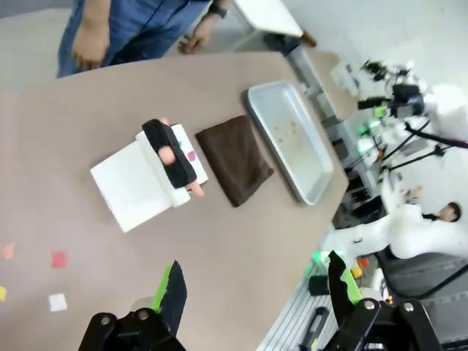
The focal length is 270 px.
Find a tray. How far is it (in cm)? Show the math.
Position in the image: (280, 113)
Edges: (264, 84), (322, 192)
Size in pixels = √((322 - 264)² + (192 - 84)²) = 123 px
True size ≈ 36.0 cm
Depth = focal length × true size / size in pixels = 270 × 36.0 / 123 = 79.0 cm
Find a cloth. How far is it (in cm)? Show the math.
Position in the image: (228, 144)
Edges: (220, 123), (254, 190)
Size in pixels = √((254 - 220)² + (190 - 123)²) = 75 px
True size ≈ 16.0 cm
Depth = focal length × true size / size in pixels = 270 × 16.0 / 75 = 57.6 cm
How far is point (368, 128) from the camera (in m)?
2.202
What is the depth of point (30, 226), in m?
0.262
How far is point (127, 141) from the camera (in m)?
0.403
